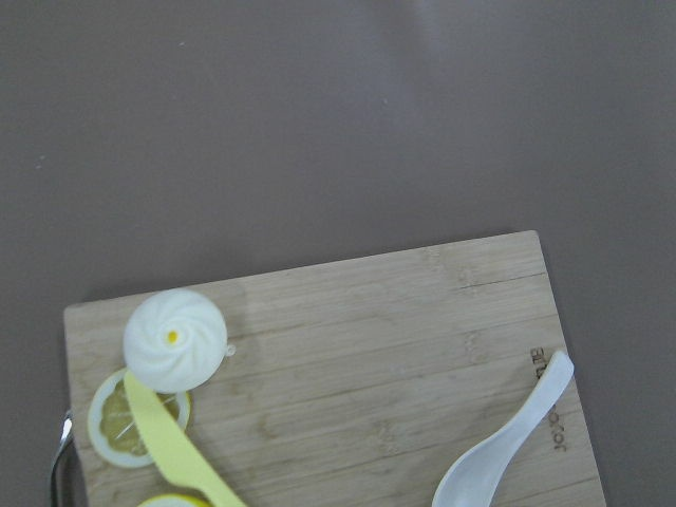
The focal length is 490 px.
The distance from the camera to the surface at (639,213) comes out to 40.5 centimeters.
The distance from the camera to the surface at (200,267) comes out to 33.9 centimeters.
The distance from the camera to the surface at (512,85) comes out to 41.0 centimeters.
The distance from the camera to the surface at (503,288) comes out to 35.6 centimeters.
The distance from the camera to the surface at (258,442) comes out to 30.8 centimeters.
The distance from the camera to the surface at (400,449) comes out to 32.1 centimeters.
